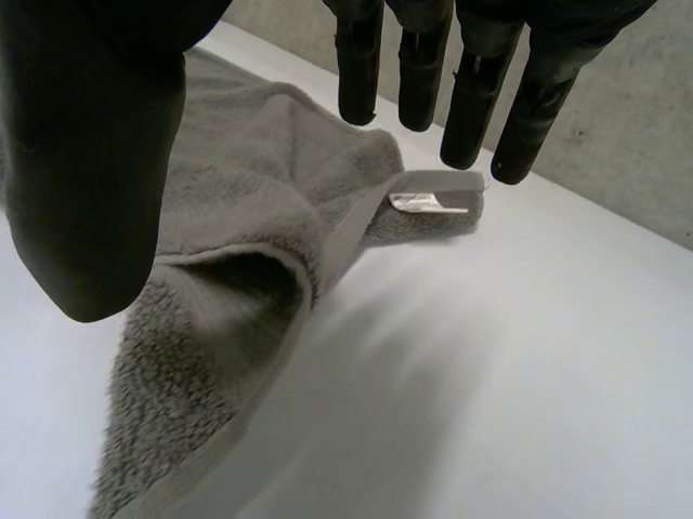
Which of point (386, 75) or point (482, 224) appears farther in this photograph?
point (386, 75)

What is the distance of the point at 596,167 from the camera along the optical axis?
61.1 centimetres

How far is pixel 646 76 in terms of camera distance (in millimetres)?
546

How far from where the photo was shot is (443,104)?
2.323 feet

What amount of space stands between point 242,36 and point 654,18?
69.9cm

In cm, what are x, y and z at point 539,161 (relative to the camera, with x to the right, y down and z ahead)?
(30.2, -14.5, 65.0)

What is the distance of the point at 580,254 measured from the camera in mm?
522

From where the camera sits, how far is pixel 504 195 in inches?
23.25

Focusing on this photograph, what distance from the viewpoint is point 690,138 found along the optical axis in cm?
54.2

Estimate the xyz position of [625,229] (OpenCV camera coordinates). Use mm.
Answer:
(389, -36, 582)

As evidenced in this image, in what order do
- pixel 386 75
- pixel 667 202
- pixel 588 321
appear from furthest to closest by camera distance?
pixel 386 75
pixel 667 202
pixel 588 321

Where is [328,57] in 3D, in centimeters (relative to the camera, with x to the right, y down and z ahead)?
(-2.7, -37.7, 80.7)

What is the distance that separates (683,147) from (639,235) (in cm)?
12.2

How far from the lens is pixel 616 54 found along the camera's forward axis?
0.557 m

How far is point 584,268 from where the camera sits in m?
0.501

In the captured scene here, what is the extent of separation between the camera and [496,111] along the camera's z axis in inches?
26.08

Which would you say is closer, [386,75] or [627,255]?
[627,255]

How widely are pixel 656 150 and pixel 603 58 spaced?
0.467 ft

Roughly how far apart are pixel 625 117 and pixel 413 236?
1.198 ft

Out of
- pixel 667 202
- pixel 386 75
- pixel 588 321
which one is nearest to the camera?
pixel 588 321

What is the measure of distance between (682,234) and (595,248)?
15.1 cm

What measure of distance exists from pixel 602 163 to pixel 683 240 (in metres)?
0.149
